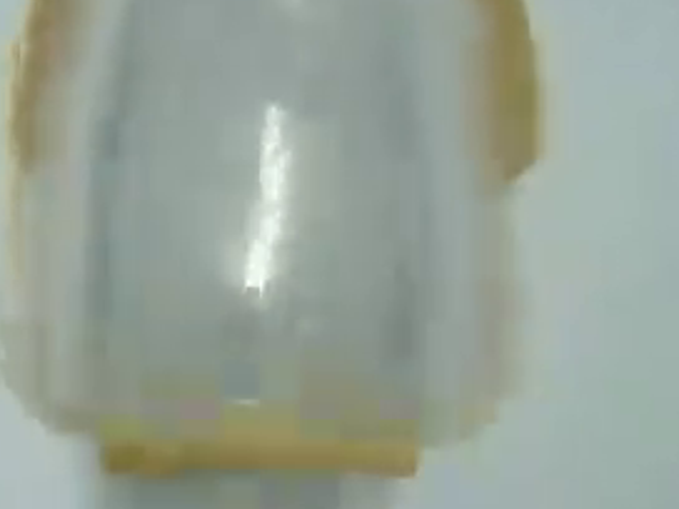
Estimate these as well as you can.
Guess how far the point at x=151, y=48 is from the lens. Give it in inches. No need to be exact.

7

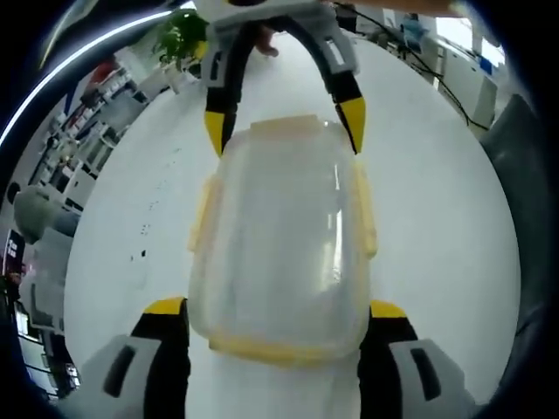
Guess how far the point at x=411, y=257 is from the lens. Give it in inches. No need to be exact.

5

